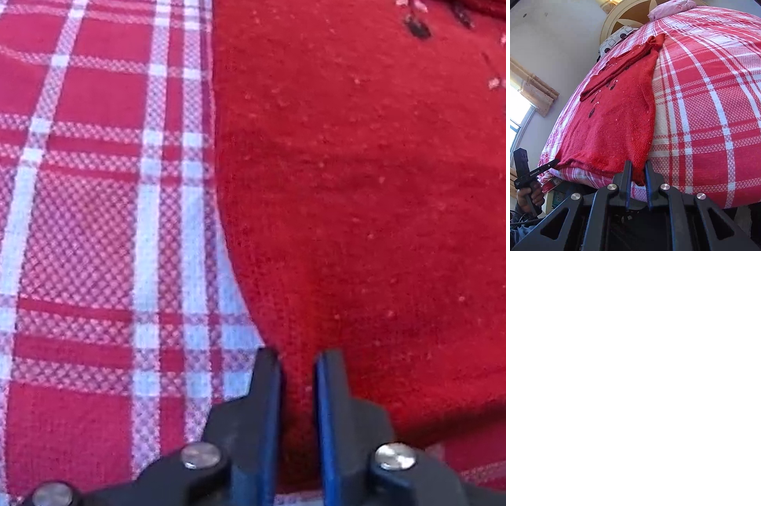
Okay, how far behind point column 443, row 483 does point column 477, row 172 sit?
Answer:
Point column 477, row 172 is farther from the camera than point column 443, row 483 by 119 mm.
Okay, how far behind point column 422, row 490 does point column 93, row 106 sit?
Answer:
Point column 93, row 106 is farther from the camera than point column 422, row 490 by 98 mm.
Let me know the depth of point column 267, row 162.
Answer:
Seen from the camera, point column 267, row 162 lies at a depth of 162 mm.
Work out how far point column 225, row 120 is from the camera's viewpoint.
Answer:
From the look of it, point column 225, row 120 is 169 mm from the camera.
How far does point column 6, row 188 lie from the point of view of this shot?
Answer:
The distance from the camera to point column 6, row 188 comes out to 141 mm.
What is the distance between point column 477, row 172 and point column 267, row 162, measured point to point?
Answer:
The distance from point column 477, row 172 to point column 267, row 162 is 95 mm.
